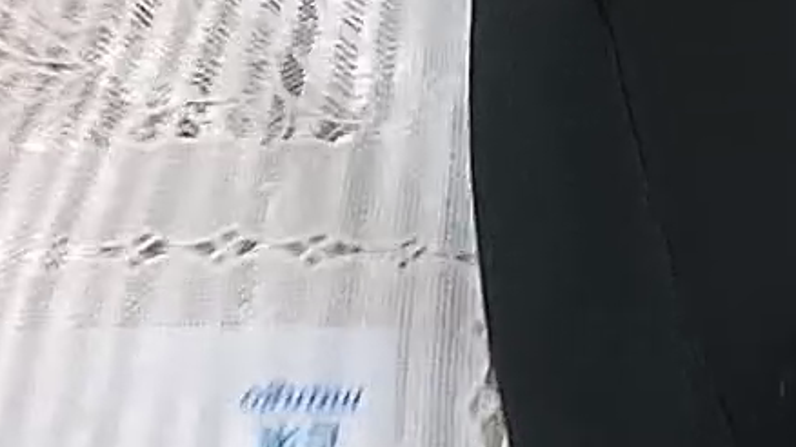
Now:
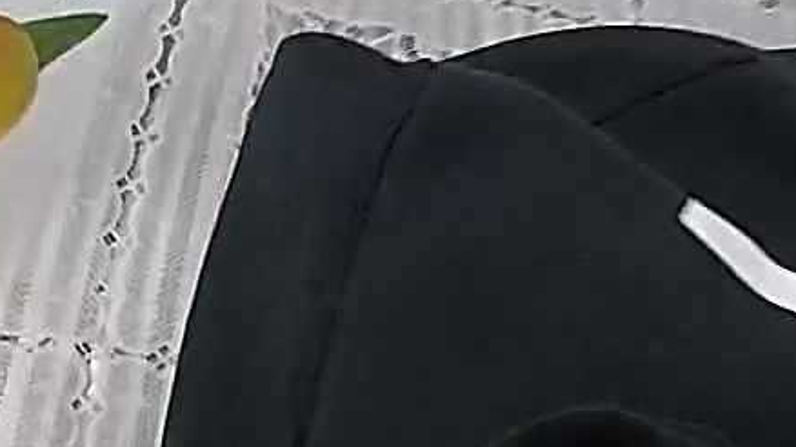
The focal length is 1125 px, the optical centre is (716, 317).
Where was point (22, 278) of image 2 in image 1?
out of view
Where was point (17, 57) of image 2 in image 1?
out of view
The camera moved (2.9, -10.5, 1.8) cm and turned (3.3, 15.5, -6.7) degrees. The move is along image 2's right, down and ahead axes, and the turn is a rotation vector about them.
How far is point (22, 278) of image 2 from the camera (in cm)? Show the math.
Same point in image 1: out of view, so can't triangulate
Estimated depth ≈ 18.1 cm
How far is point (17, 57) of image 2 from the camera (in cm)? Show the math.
Same point in image 1: out of view, so can't triangulate
Estimated depth ≈ 20.5 cm
